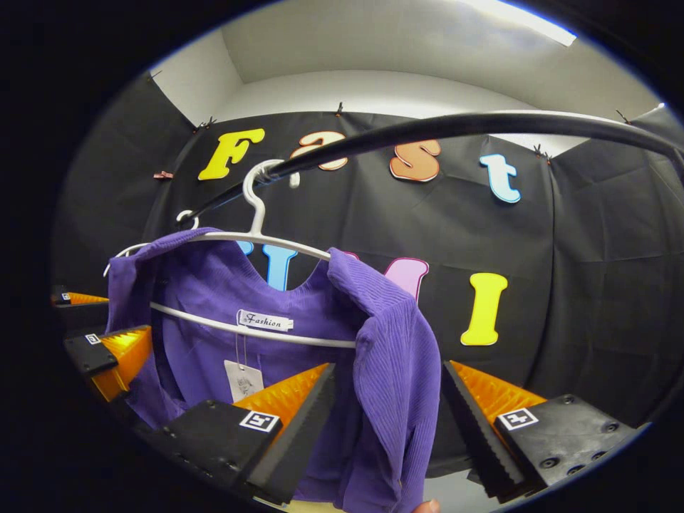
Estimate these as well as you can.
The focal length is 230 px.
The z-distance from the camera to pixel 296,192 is 799 mm.
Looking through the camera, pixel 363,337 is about 142 mm away.
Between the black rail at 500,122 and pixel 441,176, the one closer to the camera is the black rail at 500,122.
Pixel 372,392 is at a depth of 127 mm.
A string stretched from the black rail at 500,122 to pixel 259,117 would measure 1213 mm.
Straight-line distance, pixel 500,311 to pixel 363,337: 788 mm.
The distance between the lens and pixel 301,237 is 766 mm.
